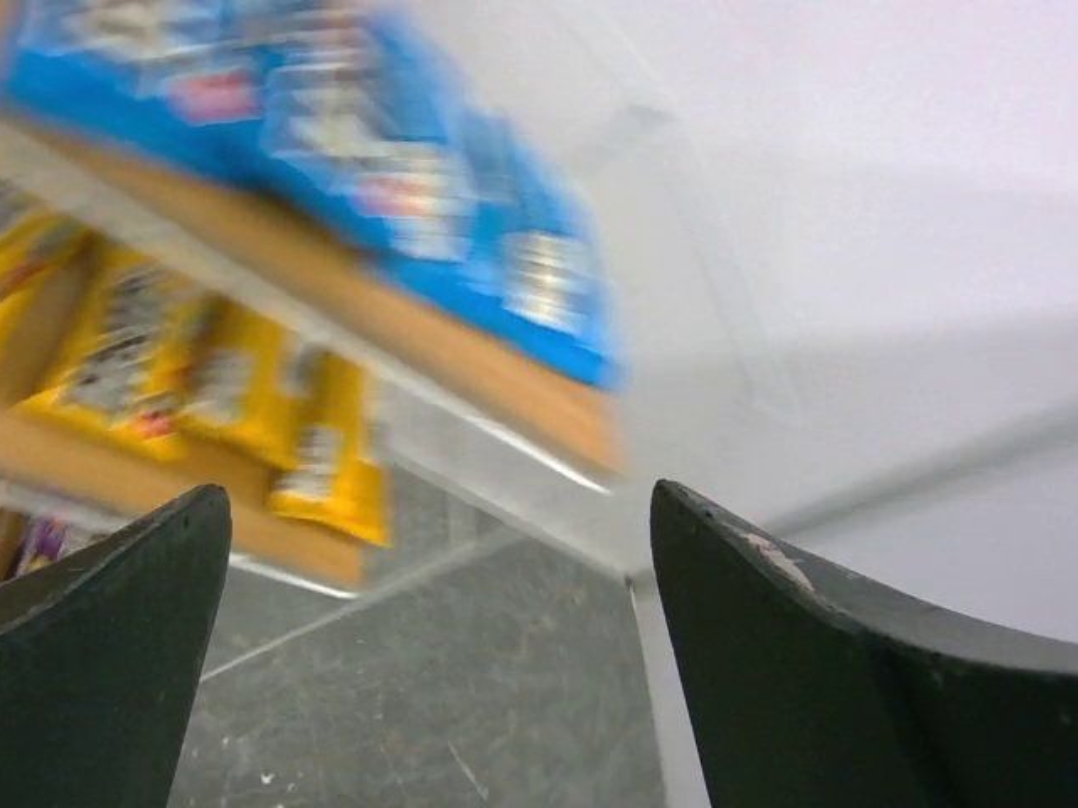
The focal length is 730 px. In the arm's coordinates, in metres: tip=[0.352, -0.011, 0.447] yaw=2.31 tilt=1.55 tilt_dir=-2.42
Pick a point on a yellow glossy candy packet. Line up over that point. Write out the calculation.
Yellow glossy candy packet: pixel (327, 492)
Where the gripper would land: (57, 697)
Error right in the picture ≈ 0.091 m
Error up in the picture ≈ 0.115 m
Picture right, in the arm's axes = (cos(yaw), sin(yaw)) = (cos(2.31), sin(2.31)) = (-0.674, 0.739)
Picture up, in the arm's axes = (-sin(yaw), cos(yaw)) = (-0.739, -0.674)
Move = error right * picture right + error up * picture up = 0.091 * (-0.674, 0.739) + 0.115 * (-0.739, -0.674) = (-0.146, -0.010) m
Goal = tip + move = (0.352, -0.011) + (-0.146, -0.010) = (0.206, -0.021) m
Length of the move = sqrt((-0.146)^2 + (-0.010)^2) = 0.146 m
Lined up already (within 0.02 m)? 0.146 >= 0.02, so no
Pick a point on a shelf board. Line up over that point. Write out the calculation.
Shelf board: pixel (278, 265)
Where the gripper would land: (57, 697)
Error right in the picture ≈ -0.027 m (as if seen from straight overhead; perspective puts the point's pixel right of the landing spot)
Error up in the picture ≈ 0.079 m
Picture right, in the arm's axes = (cos(yaw), sin(yaw)) = (cos(2.31), sin(2.31)) = (-0.674, 0.739)
Picture up, in the arm's axes = (-sin(yaw), cos(yaw)) = (-0.739, -0.674)
Move = error right * picture right + error up * picture up = -0.027 * (-0.674, 0.739) + 0.079 * (-0.739, -0.674) = (-0.040, -0.073) m
Goal = tip + move = (0.352, -0.011) + (-0.040, -0.073) = (0.312, -0.084) m
Length of the move = sqrt((-0.040)^2 + (-0.073)^2) = 0.083 m
Lined up already (within 0.02 m)? 0.083 >= 0.02, so no
